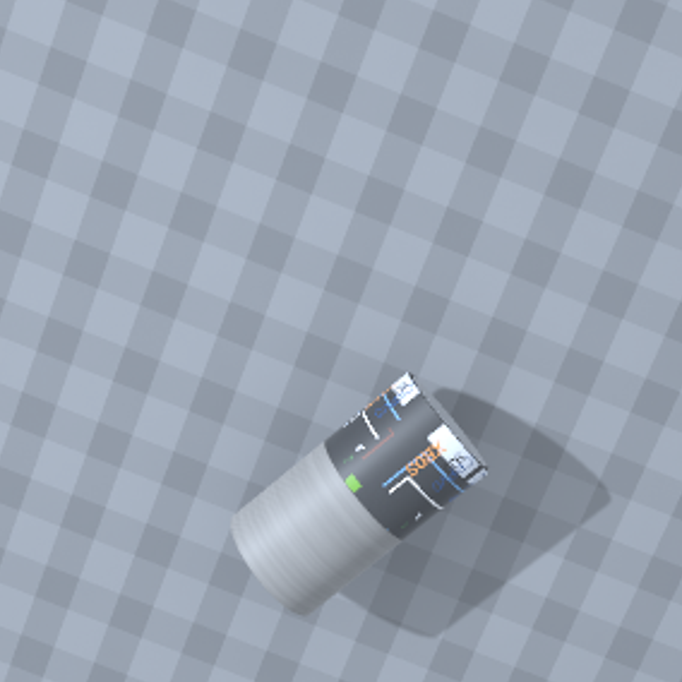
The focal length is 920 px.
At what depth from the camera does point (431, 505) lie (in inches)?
8.90

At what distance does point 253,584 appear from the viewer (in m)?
0.260

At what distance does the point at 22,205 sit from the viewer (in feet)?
0.821

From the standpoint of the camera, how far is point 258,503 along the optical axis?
23.5cm

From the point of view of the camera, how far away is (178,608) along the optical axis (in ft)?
0.858

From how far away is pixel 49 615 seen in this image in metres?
0.263

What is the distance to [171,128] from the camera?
0.808ft

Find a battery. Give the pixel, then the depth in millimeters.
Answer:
(356, 495), 222 millimeters

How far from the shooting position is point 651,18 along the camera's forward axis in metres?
0.239
